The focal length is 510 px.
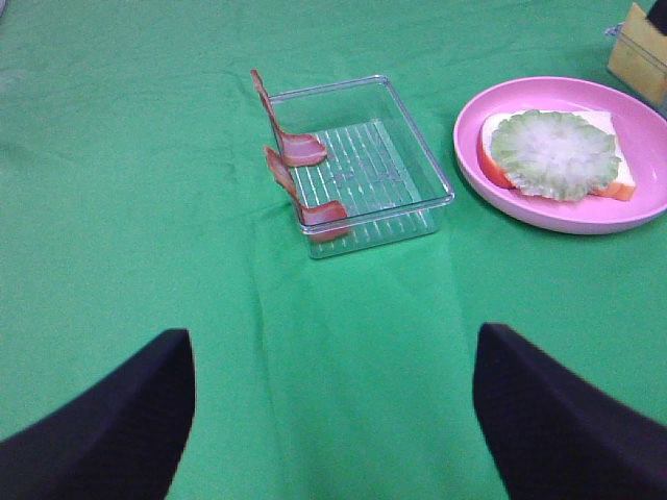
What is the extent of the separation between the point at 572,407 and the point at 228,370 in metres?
0.334

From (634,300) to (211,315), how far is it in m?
0.338

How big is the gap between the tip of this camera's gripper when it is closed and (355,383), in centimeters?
26.7

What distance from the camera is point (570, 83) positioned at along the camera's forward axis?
55.2 centimetres

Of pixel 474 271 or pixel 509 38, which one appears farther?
pixel 509 38

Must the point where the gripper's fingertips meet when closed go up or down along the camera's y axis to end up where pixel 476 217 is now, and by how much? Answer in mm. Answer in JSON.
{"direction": "up", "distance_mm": 41}

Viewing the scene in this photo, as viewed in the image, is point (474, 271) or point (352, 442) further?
point (474, 271)

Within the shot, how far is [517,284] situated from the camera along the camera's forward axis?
42.5 cm

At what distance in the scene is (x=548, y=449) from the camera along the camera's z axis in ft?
0.284

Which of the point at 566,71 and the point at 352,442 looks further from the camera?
the point at 566,71

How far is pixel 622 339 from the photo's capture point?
390mm

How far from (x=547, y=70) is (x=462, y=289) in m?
0.347

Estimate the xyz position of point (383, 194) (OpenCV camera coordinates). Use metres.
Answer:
(0.050, -0.032, 0.498)

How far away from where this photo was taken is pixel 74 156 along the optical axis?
0.554 metres

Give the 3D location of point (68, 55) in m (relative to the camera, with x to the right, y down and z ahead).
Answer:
(-0.349, -0.228, 0.688)

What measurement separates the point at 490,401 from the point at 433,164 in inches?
14.31

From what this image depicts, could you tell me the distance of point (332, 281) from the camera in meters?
0.433

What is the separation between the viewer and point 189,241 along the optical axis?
470 mm

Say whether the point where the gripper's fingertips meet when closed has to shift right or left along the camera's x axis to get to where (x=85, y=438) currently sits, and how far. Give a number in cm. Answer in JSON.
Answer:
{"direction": "left", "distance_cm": 3.5}

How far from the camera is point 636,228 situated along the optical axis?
18.03 inches

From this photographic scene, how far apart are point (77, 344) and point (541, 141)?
0.446 m

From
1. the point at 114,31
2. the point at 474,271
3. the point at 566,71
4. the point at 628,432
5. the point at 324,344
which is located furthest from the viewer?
the point at 114,31

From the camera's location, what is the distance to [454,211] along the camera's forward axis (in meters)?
0.479

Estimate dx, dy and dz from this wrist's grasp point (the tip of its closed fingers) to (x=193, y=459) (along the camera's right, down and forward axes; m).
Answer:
(-0.092, 0.123, 0.224)

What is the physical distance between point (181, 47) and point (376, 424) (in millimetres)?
557

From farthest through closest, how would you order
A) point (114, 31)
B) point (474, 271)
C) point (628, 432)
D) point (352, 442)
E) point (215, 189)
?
1. point (114, 31)
2. point (215, 189)
3. point (474, 271)
4. point (352, 442)
5. point (628, 432)

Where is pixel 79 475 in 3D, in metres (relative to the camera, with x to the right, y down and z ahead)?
(-0.033, 0.033, 0.068)
